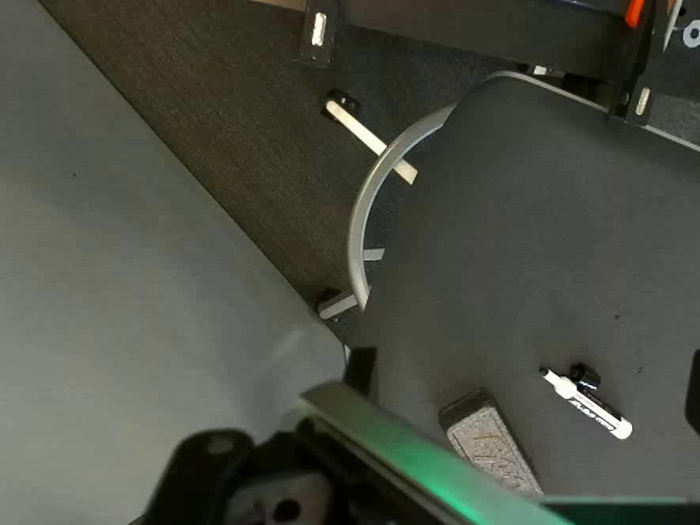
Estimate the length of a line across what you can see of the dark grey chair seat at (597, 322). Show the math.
Physical span: about 33.5 cm
Opposite edges: (536, 475), (672, 139)
Span in pixels = sqrt((672 - 536)^2 + (475 - 139)^2) = 362 px
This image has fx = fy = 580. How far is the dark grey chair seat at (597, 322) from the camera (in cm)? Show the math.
Depth = focal length * physical span / span in pixels = 580 * 33.5 / 362 = 53.7 cm
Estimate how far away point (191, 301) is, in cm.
76.3
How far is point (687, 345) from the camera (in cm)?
54.6
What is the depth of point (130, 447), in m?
0.51
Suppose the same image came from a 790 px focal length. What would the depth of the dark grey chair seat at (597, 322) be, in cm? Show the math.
Depth = focal length * physical span / span in pixels = 790 * 33.5 / 362 = 73.1 cm
